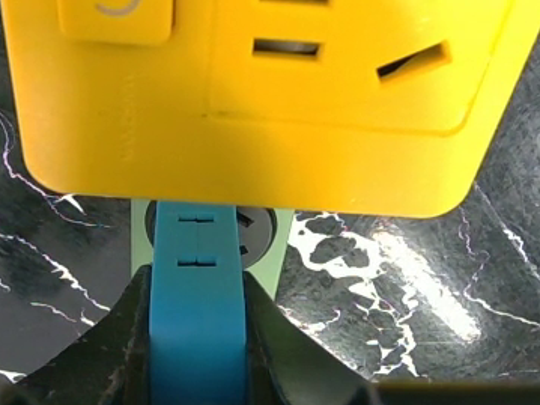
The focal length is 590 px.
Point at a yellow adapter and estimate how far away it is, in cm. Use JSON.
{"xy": [276, 6], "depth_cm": 6.2}
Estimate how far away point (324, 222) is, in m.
0.202
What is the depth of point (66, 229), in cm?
21.0
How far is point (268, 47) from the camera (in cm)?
6.7
